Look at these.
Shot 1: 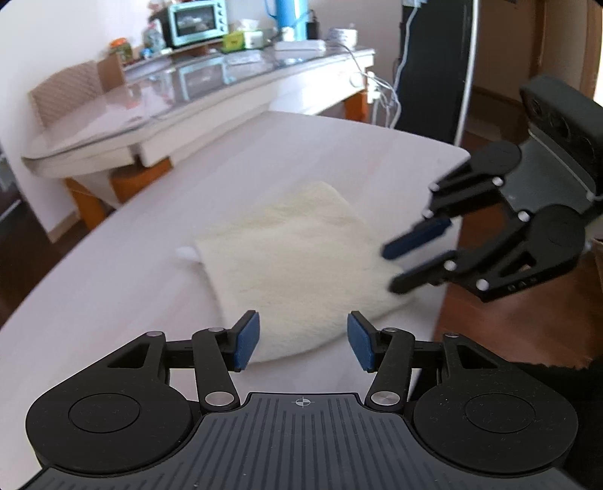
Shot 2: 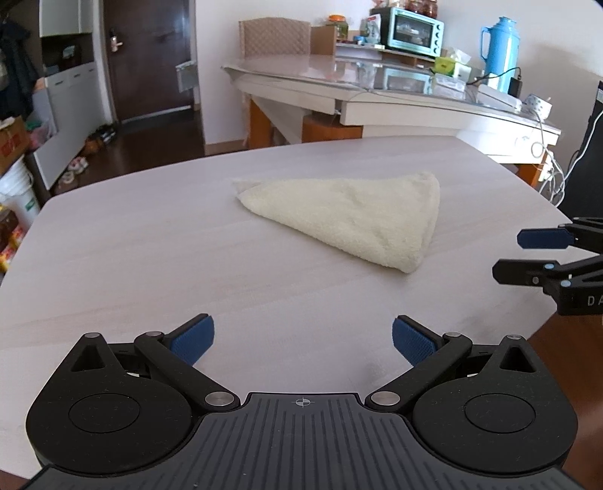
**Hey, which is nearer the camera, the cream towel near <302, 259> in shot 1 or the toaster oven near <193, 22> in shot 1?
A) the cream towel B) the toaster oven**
A

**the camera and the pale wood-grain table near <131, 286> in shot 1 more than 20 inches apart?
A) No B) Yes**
A

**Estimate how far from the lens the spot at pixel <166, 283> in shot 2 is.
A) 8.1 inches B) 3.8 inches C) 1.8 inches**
A

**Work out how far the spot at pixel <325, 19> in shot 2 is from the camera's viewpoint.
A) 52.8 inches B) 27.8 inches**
A

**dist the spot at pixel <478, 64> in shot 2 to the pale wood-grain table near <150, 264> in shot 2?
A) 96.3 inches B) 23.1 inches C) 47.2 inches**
C

